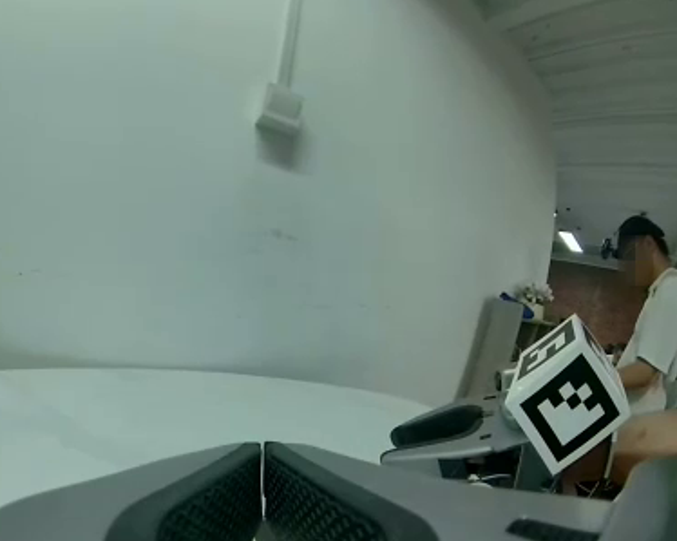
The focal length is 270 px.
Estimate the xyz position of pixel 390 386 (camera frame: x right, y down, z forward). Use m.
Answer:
(0.185, 0.379, 0.884)

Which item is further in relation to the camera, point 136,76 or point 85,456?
point 136,76

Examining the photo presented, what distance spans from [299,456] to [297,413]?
417mm

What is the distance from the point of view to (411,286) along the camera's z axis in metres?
0.890

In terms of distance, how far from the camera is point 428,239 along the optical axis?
0.915 metres

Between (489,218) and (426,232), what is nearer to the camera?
(426,232)

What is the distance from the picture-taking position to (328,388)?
1.967ft

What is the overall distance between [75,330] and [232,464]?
0.545 metres

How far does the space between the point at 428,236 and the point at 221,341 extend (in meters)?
0.709

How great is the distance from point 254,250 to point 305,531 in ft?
1.821

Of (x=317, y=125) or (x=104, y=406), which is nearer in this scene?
(x=104, y=406)

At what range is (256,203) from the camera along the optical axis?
57.3 cm

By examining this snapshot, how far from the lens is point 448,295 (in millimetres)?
1018

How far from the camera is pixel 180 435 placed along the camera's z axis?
29.3 centimetres

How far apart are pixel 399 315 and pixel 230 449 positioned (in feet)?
2.688

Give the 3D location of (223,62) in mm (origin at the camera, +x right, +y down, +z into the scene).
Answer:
(-219, -470, 504)

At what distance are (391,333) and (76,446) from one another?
2.692 ft

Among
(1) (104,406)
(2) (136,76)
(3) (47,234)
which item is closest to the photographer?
(1) (104,406)

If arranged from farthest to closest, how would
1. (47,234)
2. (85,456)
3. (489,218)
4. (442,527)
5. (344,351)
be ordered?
(489,218) > (344,351) > (47,234) > (85,456) > (442,527)

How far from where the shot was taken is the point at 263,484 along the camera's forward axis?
8.4cm

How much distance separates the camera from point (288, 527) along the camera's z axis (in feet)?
0.235

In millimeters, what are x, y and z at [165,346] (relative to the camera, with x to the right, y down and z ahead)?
(-350, 153, 469)

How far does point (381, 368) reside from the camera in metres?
0.846
